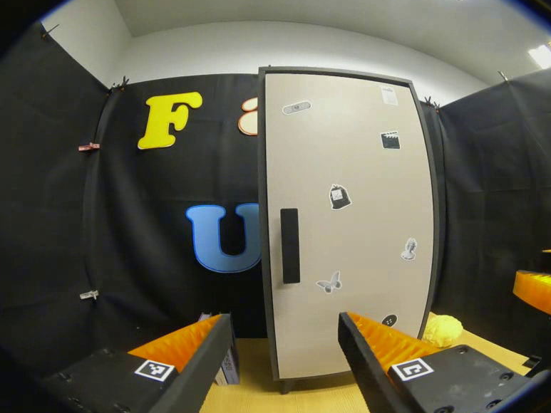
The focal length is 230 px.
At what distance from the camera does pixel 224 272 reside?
2.813ft

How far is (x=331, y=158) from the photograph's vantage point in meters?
0.425

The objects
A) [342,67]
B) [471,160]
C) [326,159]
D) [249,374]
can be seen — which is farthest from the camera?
[342,67]

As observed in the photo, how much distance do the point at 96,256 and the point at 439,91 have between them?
216.5cm

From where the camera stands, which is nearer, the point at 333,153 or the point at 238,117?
the point at 333,153

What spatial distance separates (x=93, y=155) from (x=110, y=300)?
73.1 cm

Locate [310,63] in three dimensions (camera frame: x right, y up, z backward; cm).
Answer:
(18.5, 90.0, -102.2)

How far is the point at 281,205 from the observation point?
0.413 meters

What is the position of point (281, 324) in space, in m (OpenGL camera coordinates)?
(0.009, -0.265, -0.396)

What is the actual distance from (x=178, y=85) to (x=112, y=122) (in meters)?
0.382

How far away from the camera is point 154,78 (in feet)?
2.911

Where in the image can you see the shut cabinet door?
(356, 234)

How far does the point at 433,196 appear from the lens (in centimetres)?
43.4

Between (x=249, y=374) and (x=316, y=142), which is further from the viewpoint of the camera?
(x=249, y=374)

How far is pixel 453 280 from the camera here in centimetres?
84.9

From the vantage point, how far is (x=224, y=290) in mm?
851

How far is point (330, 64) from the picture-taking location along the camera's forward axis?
40.75 inches

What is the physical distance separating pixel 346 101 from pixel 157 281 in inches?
38.00
